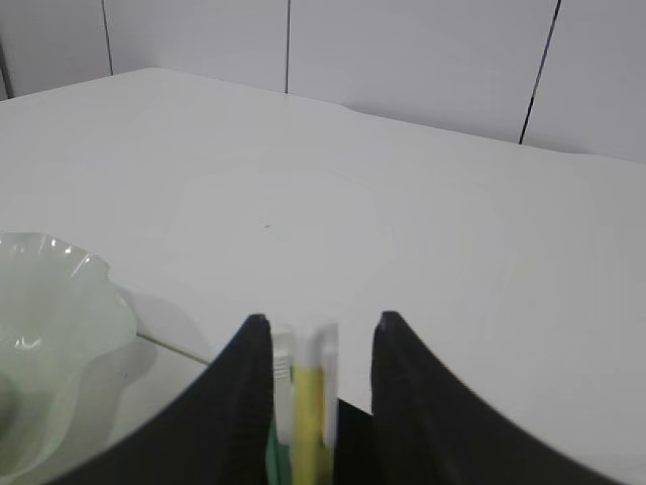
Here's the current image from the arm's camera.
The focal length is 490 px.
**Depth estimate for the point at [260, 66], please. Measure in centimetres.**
88 centimetres

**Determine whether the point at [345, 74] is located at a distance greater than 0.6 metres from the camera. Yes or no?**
Yes

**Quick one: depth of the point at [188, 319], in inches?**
14 inches

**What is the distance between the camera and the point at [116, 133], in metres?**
0.66 metres

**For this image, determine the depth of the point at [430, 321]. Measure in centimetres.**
36 centimetres

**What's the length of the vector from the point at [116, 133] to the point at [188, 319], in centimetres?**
40 centimetres

